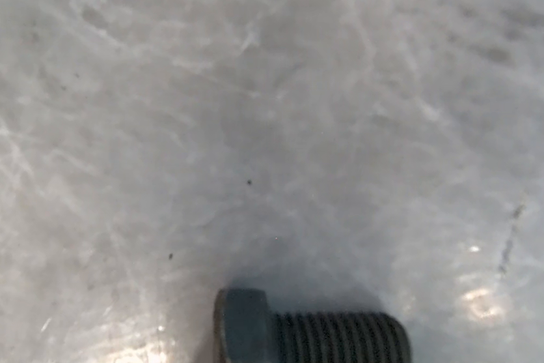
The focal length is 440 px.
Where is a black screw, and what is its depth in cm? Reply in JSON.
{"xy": [276, 352], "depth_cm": 7.8}
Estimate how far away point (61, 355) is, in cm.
9.6
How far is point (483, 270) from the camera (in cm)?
8.2
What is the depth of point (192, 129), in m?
0.08
